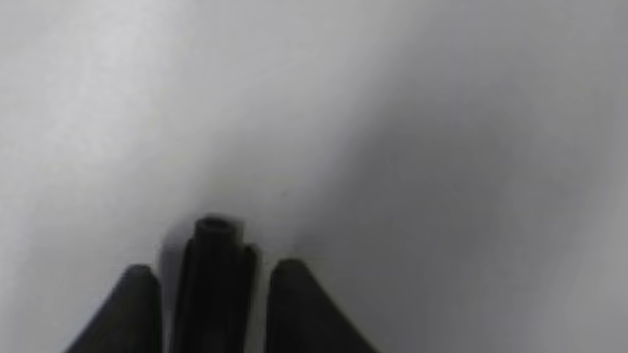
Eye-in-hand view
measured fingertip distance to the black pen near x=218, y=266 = 0.9 cm.
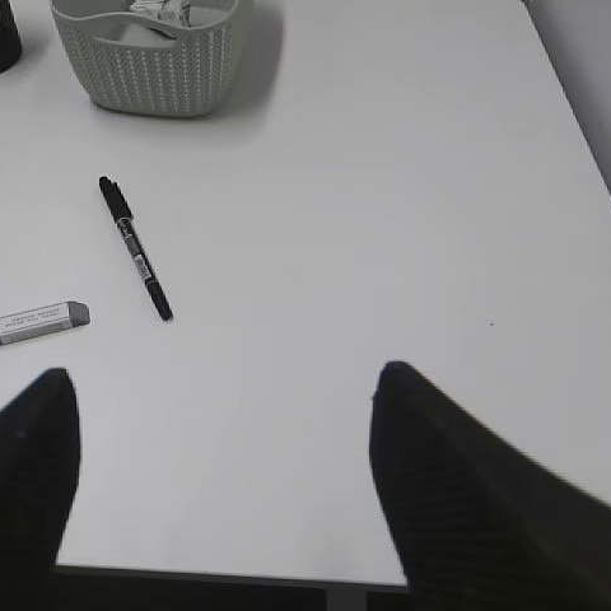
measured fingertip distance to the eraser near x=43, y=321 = 29.9 cm.
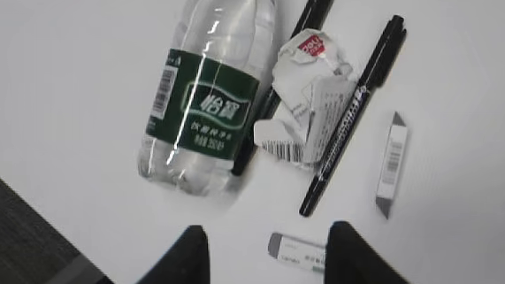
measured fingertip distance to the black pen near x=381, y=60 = 19.0 cm.
